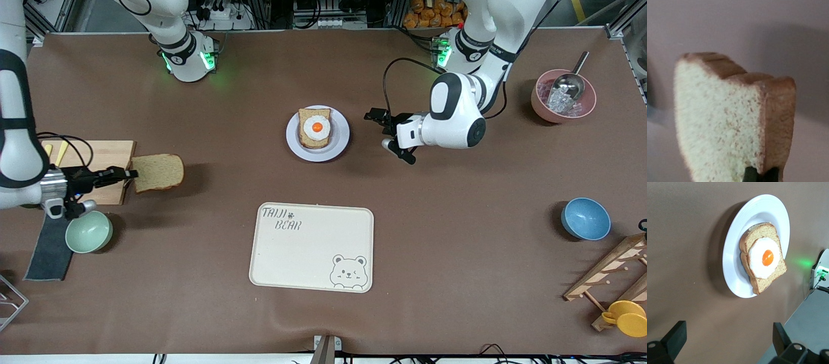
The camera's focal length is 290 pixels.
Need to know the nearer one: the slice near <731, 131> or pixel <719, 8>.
slice near <731, 131>
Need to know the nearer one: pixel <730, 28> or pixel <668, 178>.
pixel <730, 28>
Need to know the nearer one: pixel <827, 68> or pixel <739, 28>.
pixel <827, 68>
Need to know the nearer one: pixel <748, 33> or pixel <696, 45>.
pixel <748, 33>
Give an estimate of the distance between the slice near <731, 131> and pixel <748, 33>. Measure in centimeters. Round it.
20
